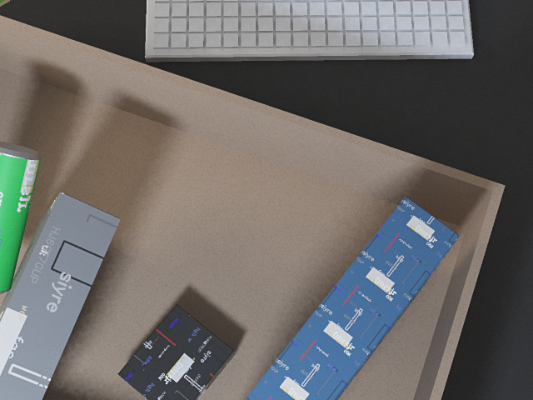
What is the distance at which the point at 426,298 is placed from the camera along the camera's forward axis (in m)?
0.941

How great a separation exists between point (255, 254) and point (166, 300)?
0.101 metres

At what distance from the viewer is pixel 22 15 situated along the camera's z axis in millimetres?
1044

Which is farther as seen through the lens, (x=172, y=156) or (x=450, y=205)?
(x=172, y=156)

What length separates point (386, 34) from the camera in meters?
1.021

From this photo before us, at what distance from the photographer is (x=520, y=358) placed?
925 mm

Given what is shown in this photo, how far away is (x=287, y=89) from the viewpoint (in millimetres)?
1017

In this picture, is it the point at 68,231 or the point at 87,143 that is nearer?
the point at 68,231

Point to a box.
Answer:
(177, 360)

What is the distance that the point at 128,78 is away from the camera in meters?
0.917

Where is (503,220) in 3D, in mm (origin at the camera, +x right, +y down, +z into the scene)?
(246, 21, 971)

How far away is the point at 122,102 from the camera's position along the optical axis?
982mm

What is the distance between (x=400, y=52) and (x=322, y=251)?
23.9cm

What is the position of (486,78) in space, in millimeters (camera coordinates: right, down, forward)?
(241, -133, 1023)

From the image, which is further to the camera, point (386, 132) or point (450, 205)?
point (386, 132)

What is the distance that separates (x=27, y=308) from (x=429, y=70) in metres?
0.508

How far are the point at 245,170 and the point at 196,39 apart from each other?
0.157 metres

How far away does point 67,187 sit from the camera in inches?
38.44
